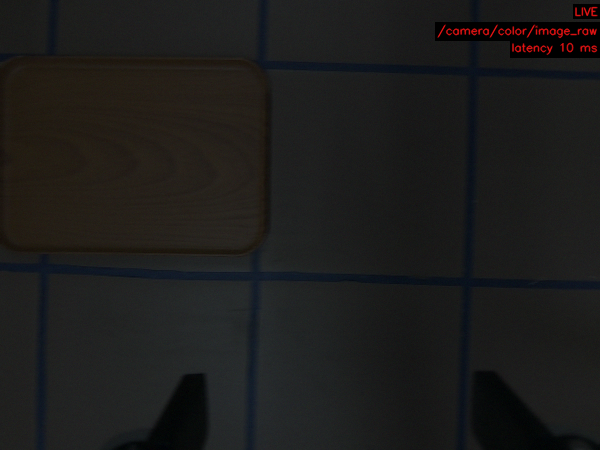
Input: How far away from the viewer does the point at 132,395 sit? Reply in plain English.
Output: It's 50.1 centimeters away.
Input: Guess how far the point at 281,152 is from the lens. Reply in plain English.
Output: Close to 49.9 centimeters.
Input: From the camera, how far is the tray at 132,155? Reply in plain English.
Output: Approximately 49.7 centimeters.
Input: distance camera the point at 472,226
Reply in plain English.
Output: 49.9 centimeters.
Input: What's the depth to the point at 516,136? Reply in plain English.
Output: 49.8 centimeters from the camera.
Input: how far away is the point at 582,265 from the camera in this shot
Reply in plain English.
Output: It's about 49.9 centimeters away.
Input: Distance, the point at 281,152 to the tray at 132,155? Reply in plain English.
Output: Estimated: 17.1 centimeters.
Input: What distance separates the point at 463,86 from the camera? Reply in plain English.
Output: Its depth is about 49.8 centimeters.
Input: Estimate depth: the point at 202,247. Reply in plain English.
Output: Approximately 49.8 centimeters.
